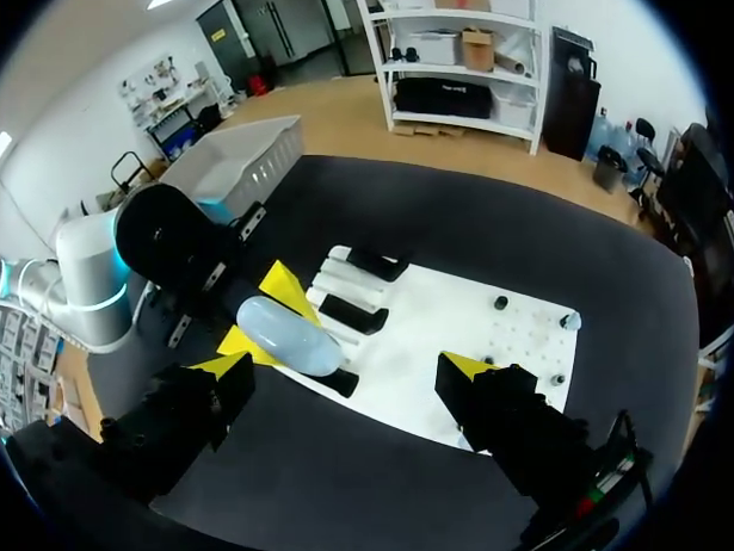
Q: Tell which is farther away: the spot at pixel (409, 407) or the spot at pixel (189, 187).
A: The spot at pixel (189, 187)
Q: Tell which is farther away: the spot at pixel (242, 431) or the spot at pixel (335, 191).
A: The spot at pixel (335, 191)
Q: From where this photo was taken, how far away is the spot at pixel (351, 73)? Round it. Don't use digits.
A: Two hundred sixty-seven centimetres
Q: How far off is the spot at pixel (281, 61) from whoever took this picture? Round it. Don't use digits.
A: Two hundred sixty-one centimetres
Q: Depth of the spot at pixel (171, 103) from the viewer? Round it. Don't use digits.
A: Two hundred twenty-four centimetres
